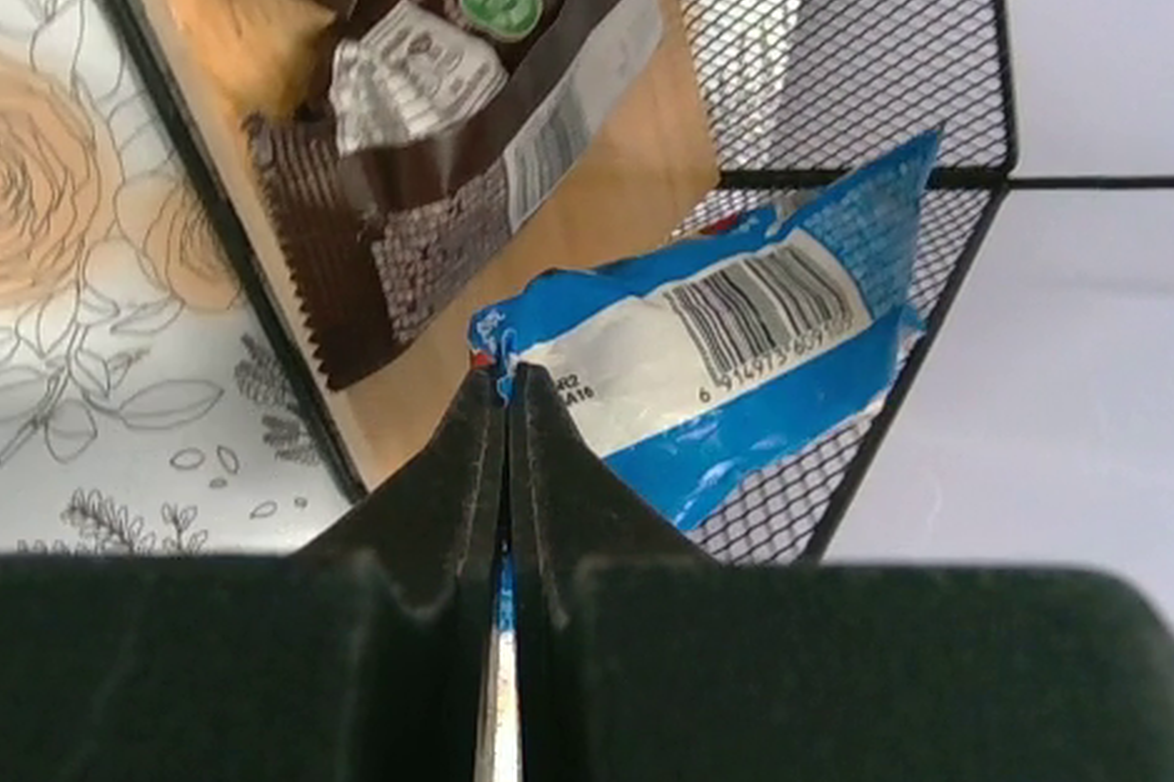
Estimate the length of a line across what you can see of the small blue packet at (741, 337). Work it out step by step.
Physical size ≈ 3.8 cm
Opposite edges: (704, 236), (786, 457)
Size in pixels = √((786 - 704)² + (457 - 236)²) = 236 px
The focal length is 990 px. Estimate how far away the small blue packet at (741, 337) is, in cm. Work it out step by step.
Depth = focal length × physical size / size in pixels = 990 × 3.8 / 236 = 15.9 cm
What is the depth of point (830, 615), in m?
0.033
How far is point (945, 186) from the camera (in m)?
0.249
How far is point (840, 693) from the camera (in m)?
0.031
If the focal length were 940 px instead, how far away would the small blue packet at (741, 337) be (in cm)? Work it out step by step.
Depth = focal length × physical size / size in pixels = 940 × 3.8 / 236 = 15.1 cm
